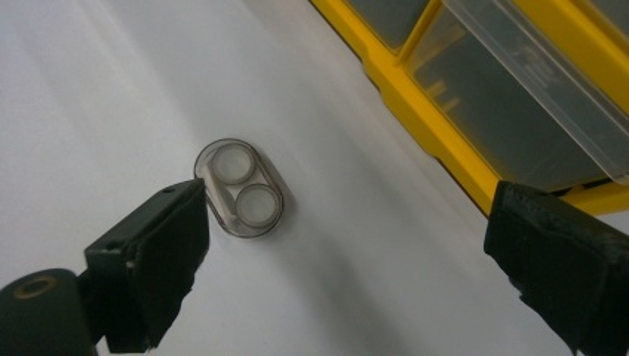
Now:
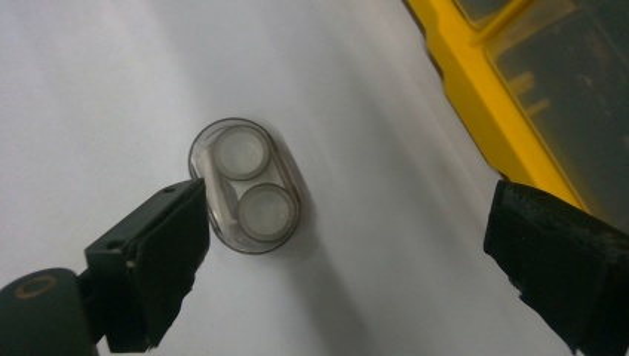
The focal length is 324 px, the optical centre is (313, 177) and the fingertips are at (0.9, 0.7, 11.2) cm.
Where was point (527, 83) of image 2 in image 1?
[440, 88]
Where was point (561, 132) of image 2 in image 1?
[469, 120]
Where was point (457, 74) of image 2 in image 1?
[389, 89]
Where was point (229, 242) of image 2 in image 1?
[230, 230]
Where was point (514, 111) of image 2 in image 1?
[433, 110]
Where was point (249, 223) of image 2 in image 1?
[245, 214]
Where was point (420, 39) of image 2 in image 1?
[360, 67]
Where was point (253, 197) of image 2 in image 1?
[245, 196]
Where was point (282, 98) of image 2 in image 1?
[261, 122]
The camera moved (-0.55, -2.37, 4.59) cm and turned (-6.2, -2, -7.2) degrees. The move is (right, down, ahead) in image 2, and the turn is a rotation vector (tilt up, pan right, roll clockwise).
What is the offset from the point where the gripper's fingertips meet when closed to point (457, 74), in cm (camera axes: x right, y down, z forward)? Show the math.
Same point in image 1: (389, 89)
Lens distortion: small
With the camera's turn undone = (389, 89) rotated by (6.2, 2, 7.2) degrees = (417, 61)
Parallax in x = 417 − 457 = -40 px
Pixels from centre = 417 − 313 = 104 px
Depth = (focal length × move right − pixels from centre × move ahead) / parallax = (324 × (-0.55) − 104 × 4.59) / (-40) = (-178.2 − 477.36) / (-40) = -655.56 / (-40) = 16.4 cm
Right of the camera = (x − centre x) × depth / focal length = (457 − 313) × 16.4 / 324 = 7.3 cm
Down from the camera = (y − centre y) × depth / focal length = (74 − 177) × 16.4 / 324 = -5.2 cm
From the fingertips = (right, down, depth) − fingertips = (7.3, -5.2, 16.4) − (0.9, 0.7, 11.2) = (6.4, -5.9, 5.2) cm
Between the fingers? no
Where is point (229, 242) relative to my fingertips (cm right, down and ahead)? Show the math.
Same point in image 1: (230, 230)
Lens distortion: small
With the camera's turn undone = (230, 230) rotated by (6.2, 2, 7.2) degrees = (239, 184)
Parallax in y = 184 − 242 = -58 px
Pixels from centre = 184 − 177 = 7 px
Depth = (focal length × move down − pixels from centre × move ahead) / parallax = (324 × (-2.37) − 7 × 4.59) / (-58) = (-767.88 − 32.13) / (-58) = -800.01 / (-58) = 13.8 cm
Right of the camera = (x − centre x) × depth / focal length = (229 − 313) × 13.8 / 324 = -3.6 cm
Down from the camera = (y − centre y) × depth / focal length = (242 − 177) × 13.8 / 324 = 2.8 cm
From the fingertips = (right, down, depth) − fingertips = (-3.6, 2.8, 13.8) − (0.9, 0.7, 11.2) = (-4.5, 2.1, 2.6) cm
Between the fingers? no
